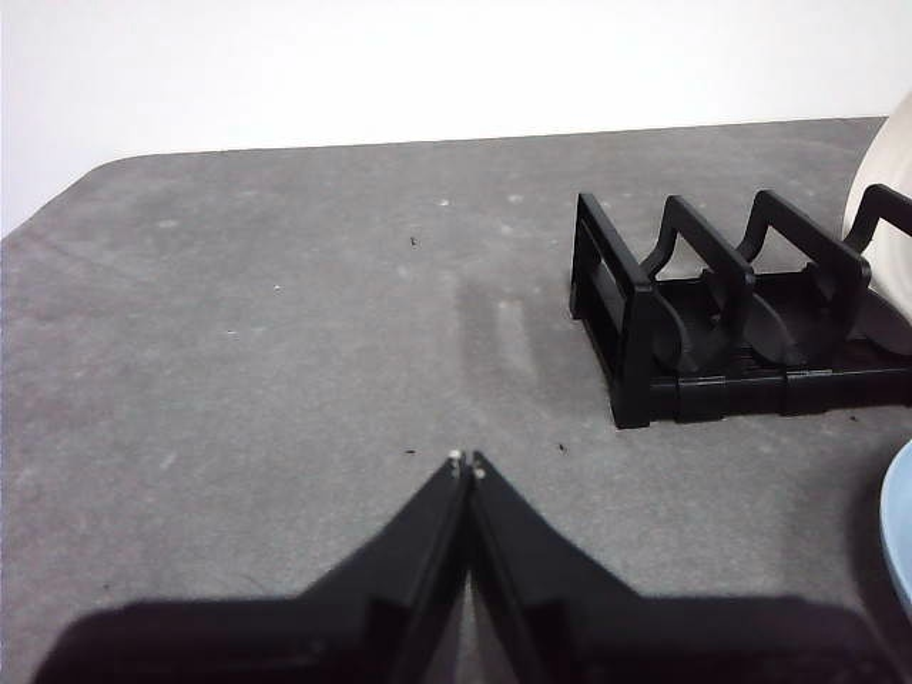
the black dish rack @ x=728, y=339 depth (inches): 11.9
